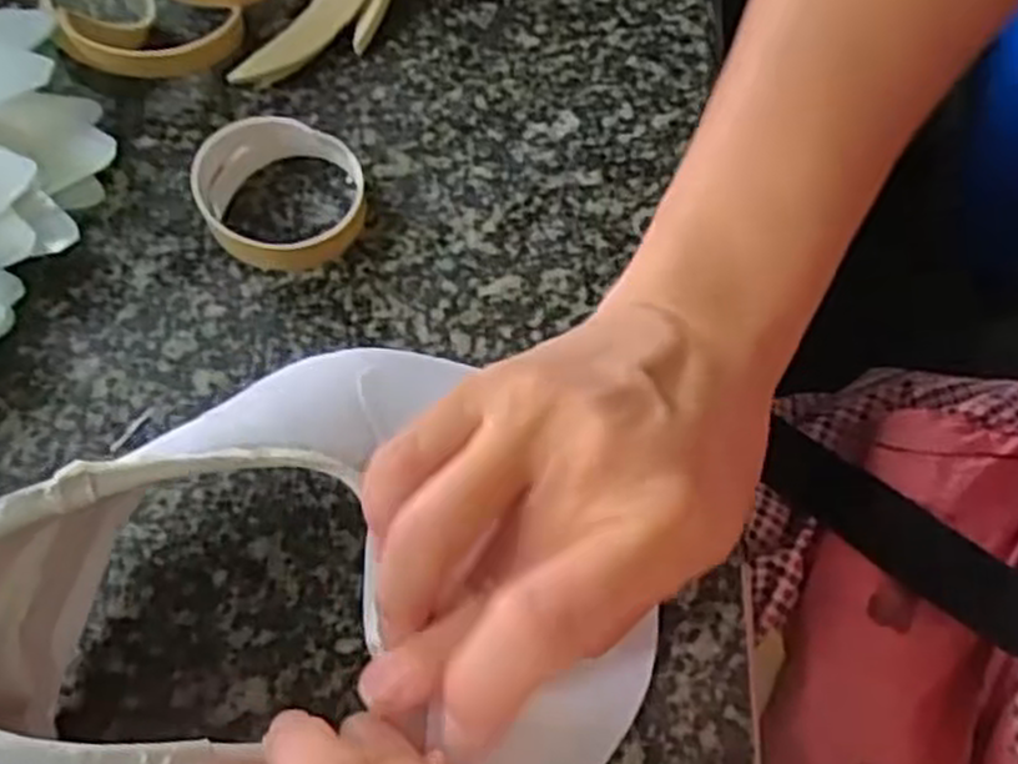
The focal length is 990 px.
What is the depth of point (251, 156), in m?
0.32
